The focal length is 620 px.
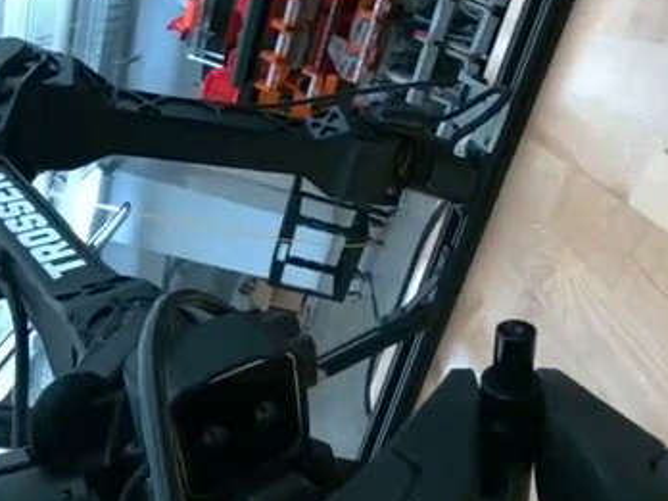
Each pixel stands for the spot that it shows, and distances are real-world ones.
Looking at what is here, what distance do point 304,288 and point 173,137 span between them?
4.905 metres

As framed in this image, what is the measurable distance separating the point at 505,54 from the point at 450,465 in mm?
580

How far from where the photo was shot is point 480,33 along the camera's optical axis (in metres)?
2.008

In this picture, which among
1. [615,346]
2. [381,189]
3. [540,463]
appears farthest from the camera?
[381,189]

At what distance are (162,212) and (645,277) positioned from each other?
17.384 feet

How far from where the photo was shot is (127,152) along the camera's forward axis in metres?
0.488

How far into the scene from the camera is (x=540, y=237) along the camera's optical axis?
0.453 m

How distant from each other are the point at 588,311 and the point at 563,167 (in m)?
0.131

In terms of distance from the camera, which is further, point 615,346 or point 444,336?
point 444,336

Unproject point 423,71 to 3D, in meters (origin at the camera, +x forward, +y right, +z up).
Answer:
(2.059, 0.300, 0.586)

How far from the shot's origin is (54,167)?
1.532 ft

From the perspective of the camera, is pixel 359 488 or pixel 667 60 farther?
pixel 667 60

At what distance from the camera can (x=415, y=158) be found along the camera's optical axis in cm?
55.8

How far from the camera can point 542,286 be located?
1.407 feet

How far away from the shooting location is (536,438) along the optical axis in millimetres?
88

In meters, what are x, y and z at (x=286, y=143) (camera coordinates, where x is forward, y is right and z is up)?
(0.522, -0.035, 0.086)

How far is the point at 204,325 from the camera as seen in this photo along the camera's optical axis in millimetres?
214

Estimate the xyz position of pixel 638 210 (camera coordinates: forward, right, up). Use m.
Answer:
(0.336, 0.175, 0.024)

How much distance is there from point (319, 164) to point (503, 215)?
0.166m

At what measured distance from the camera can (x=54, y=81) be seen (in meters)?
0.454

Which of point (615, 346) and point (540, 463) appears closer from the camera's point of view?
point (540, 463)

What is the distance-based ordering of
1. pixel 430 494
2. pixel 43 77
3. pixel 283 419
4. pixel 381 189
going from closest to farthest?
pixel 430 494, pixel 283 419, pixel 43 77, pixel 381 189

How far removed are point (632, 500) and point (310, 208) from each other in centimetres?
511.7
